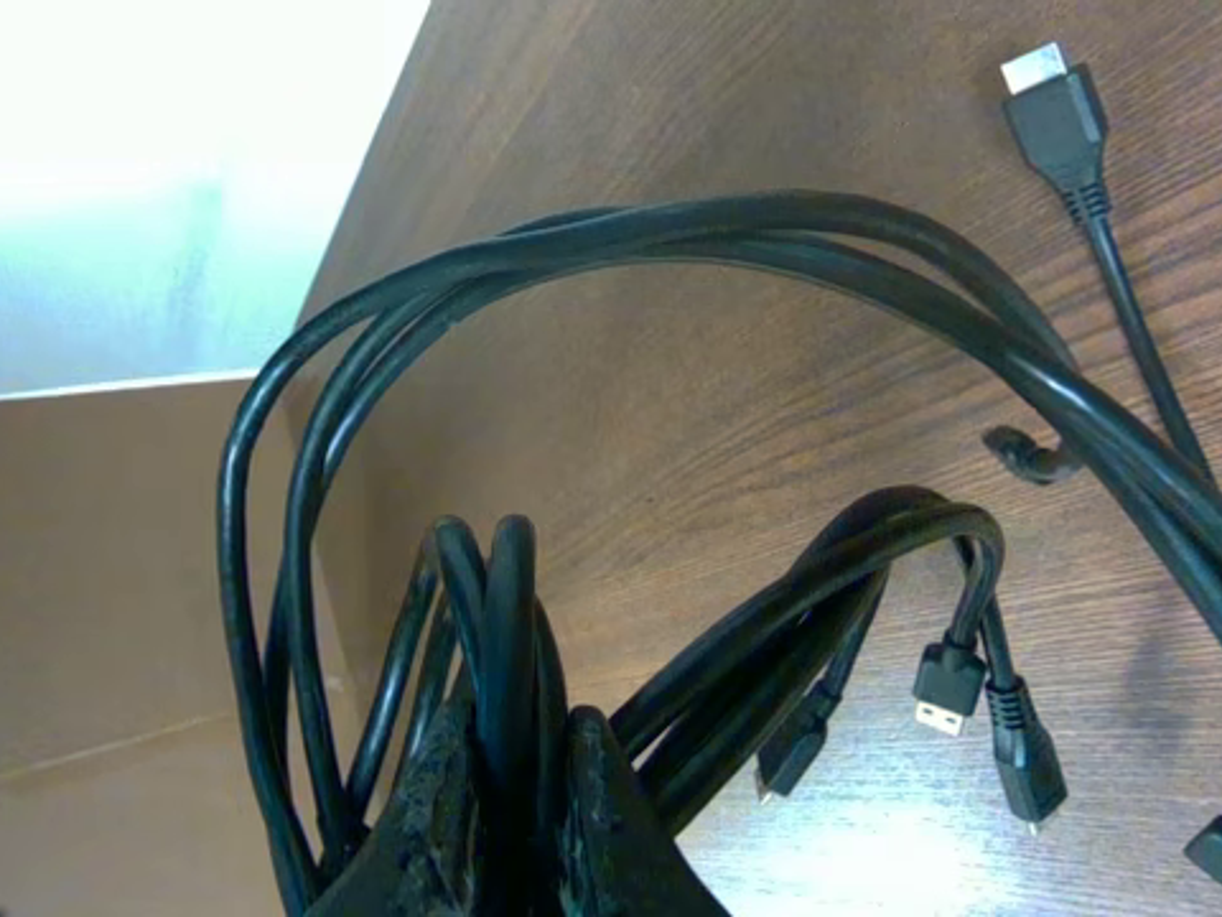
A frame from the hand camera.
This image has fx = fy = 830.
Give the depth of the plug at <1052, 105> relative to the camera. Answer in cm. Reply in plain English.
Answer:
I'd say 23.5 centimetres.
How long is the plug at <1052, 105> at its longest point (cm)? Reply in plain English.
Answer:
around 5.2 centimetres
